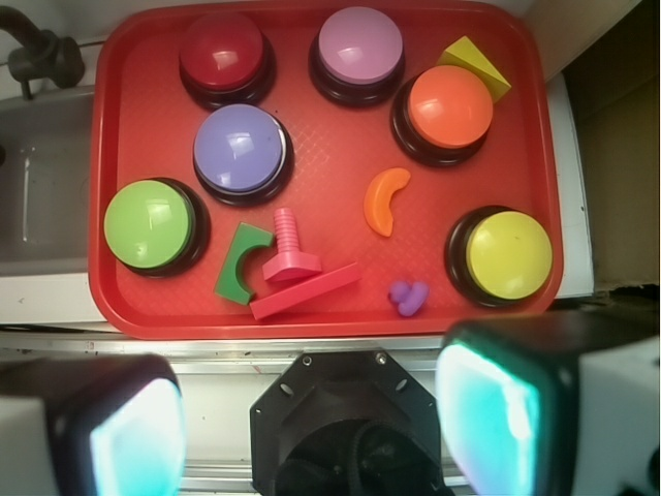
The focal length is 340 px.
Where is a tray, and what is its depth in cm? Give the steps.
Position in the image: (148, 119)
Endpoints: (92, 173), (554, 164)
Size in pixels = √((554 − 92)² + (173 − 164)²) = 462 px
Physical size ≈ 41.5 cm
Depth = focal length × physical size ÷ size in pixels = 340 × 41.5 ÷ 462 = 30.5 cm
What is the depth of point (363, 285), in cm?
29.7
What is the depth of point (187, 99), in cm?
30.7
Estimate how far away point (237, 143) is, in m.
0.27
